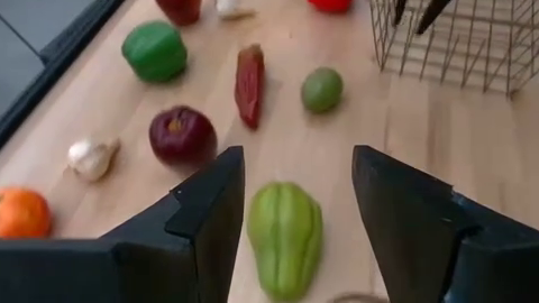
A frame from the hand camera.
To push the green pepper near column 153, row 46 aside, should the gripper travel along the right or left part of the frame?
left
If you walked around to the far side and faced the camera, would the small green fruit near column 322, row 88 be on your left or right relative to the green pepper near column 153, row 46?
left
